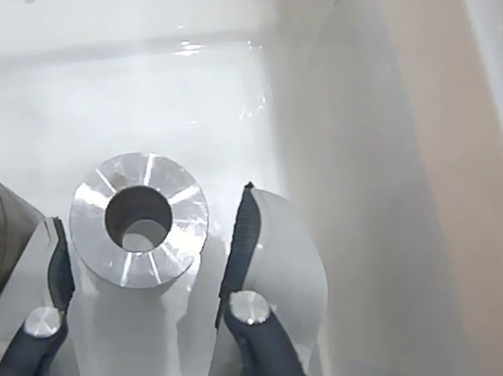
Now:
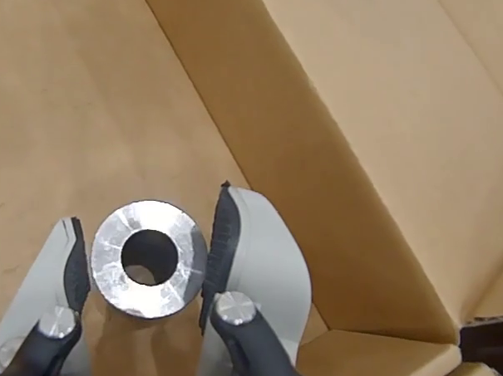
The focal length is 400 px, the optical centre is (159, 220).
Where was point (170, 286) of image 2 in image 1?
moved
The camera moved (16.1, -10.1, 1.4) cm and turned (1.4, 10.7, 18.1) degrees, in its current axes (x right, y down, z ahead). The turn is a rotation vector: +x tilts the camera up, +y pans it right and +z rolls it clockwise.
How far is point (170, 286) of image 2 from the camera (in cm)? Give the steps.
In image 1: it moved, so can't triangulate
Estimated depth: about 12.2 cm
